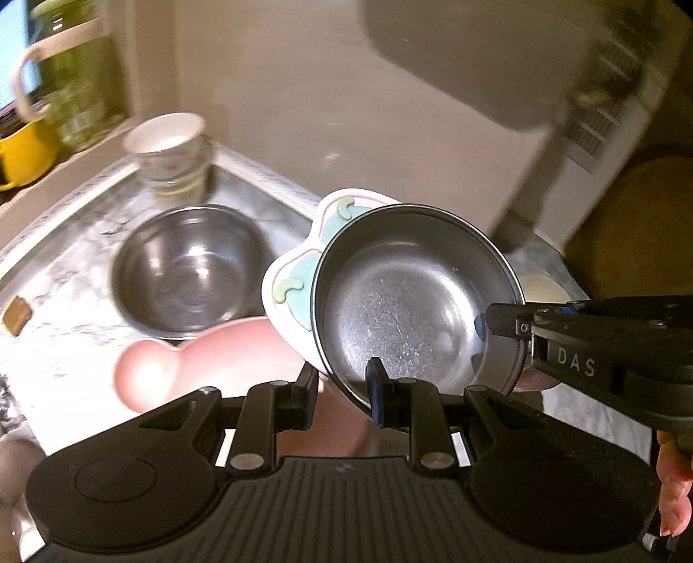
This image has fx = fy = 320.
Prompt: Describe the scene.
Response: A black gripper holds a shiny metal bowl above a marble-patterned surface. Nearby are another metal bowl, a pink dish, a white piece with teal patterns and some stacked cups. A yellow mug and a clear greenish pitcher with a pale handle stand at the upper left.

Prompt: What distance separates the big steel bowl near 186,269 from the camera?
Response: 37.9 cm.

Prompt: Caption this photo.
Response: Gripper lifting a metal bowl

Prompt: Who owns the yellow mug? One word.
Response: Unknown

